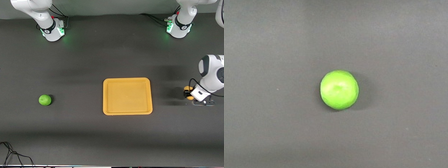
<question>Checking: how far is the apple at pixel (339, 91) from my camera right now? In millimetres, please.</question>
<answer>Relative to the camera, the apple at pixel (339, 91) sits at a depth of 532 mm.</answer>
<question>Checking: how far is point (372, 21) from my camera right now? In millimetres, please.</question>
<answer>Relative to the camera, point (372, 21) sits at a depth of 584 mm.</answer>
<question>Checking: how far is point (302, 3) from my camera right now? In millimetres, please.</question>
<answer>Relative to the camera, point (302, 3) sits at a depth of 596 mm.</answer>
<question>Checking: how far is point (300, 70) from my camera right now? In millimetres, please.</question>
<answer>Relative to the camera, point (300, 70) sits at a depth of 608 mm.</answer>
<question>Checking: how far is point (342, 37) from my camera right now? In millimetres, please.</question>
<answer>Relative to the camera, point (342, 37) sits at a depth of 593 mm.</answer>
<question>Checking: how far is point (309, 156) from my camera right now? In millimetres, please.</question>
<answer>Relative to the camera, point (309, 156) sits at a depth of 623 mm.</answer>
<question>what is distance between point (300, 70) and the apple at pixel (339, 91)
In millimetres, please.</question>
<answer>The actual distance between point (300, 70) and the apple at pixel (339, 91) is close to 119 mm.</answer>
